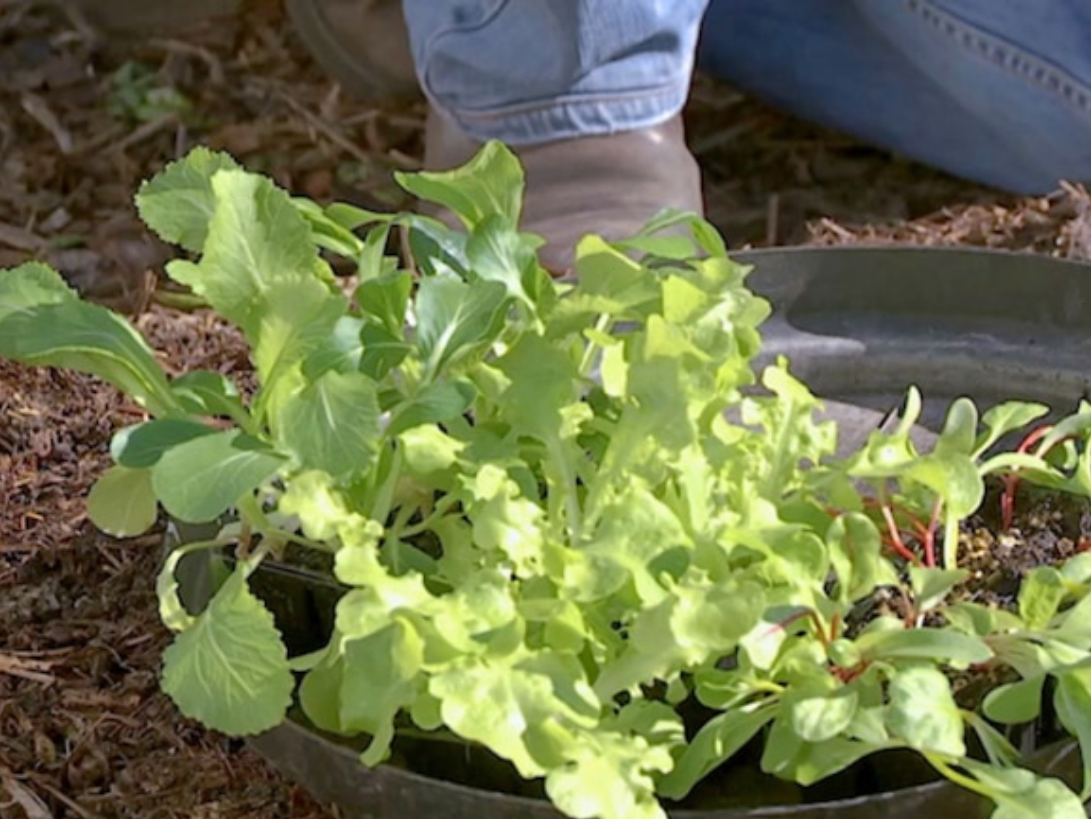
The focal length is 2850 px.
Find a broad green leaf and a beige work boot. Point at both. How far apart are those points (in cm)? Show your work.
Broad green leaf: pixel (61, 333), depth ≈ 86.2 cm
Beige work boot: pixel (587, 182), depth ≈ 129.0 cm
Gap in the image plane ≈ 17.0 cm
Depth gap = 129.0 - 86.2 = 42.8 cm
Total distance = √(gap in the image plane² + depth gap²) = √(17.0² + 42.8²) = 46.1 cm
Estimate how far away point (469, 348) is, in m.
0.884
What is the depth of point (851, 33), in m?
1.447
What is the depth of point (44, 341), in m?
0.859
